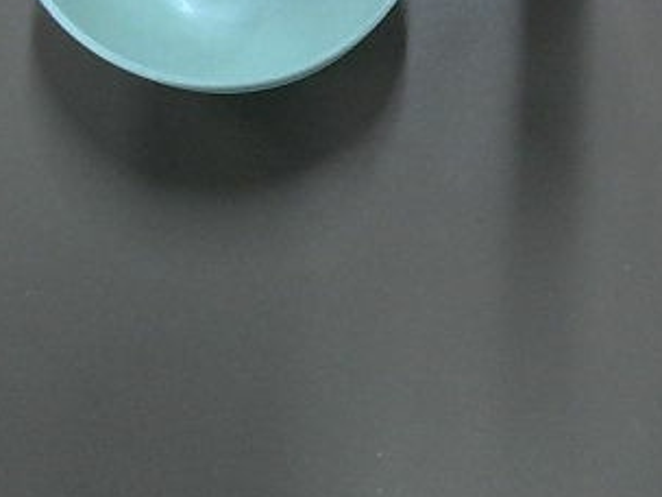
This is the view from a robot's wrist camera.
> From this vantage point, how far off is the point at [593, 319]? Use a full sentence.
The scene depth at the point at [593, 319] is 35.7 cm.
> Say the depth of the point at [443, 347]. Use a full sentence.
Relative to the camera, the point at [443, 347] sits at a depth of 35.8 cm.
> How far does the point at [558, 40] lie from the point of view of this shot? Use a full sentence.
The point at [558, 40] has a depth from the camera of 36.8 cm.
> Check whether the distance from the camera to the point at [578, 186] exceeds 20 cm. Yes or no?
yes
